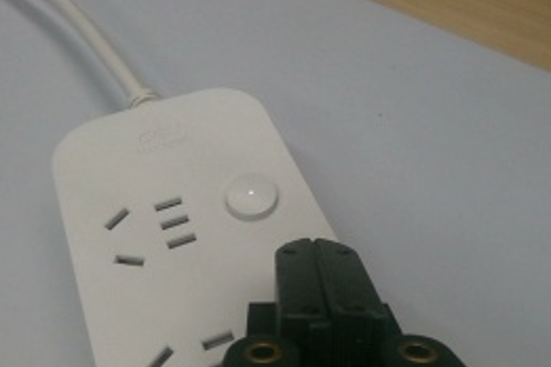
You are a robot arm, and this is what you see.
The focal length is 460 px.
> i wonder if the round button is wider than 3 cm
Reply YES or NO.
NO
> What is the Euclidean distance between the round button near (252, 190) and the white power strip near (186, 199) in centimetres?
1.8
